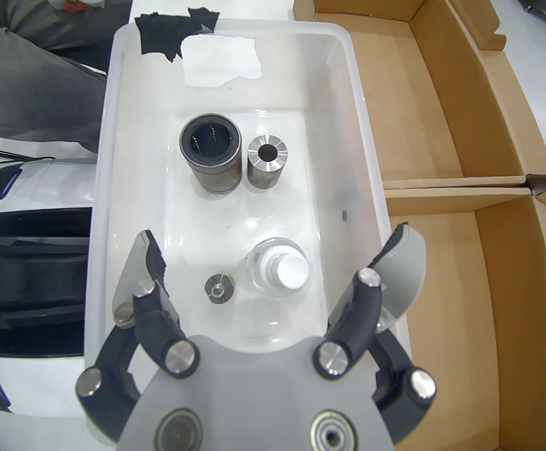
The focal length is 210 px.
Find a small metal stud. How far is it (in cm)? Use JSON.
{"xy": [219, 288], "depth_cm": 16.7}
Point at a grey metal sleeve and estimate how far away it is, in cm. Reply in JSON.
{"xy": [267, 162], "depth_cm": 19.1}
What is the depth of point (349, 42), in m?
0.169
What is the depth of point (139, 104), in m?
0.195
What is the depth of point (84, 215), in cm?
45.9
